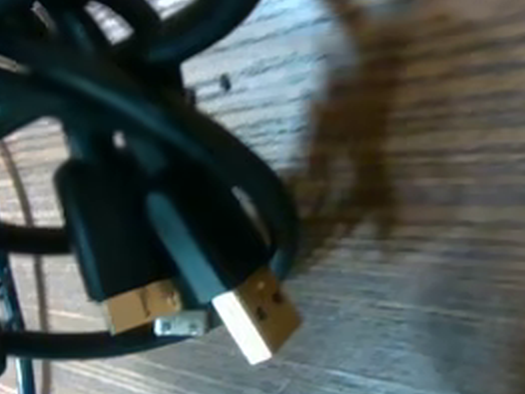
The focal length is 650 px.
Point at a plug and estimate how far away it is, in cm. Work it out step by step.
Location: (122, 261)
Opposite edges: (87, 160), (146, 322)
Span in pixels = sqrt((146 - 87)**2 + (322 - 160)**2) = 172 px
Actual span ~ 2.5 cm
Distance from the camera = focal length * actual span / span in pixels = 650 * 2.5 / 172 = 9.4 cm
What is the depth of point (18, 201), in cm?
20.1
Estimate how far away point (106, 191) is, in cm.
9.2
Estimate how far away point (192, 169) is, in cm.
9.2
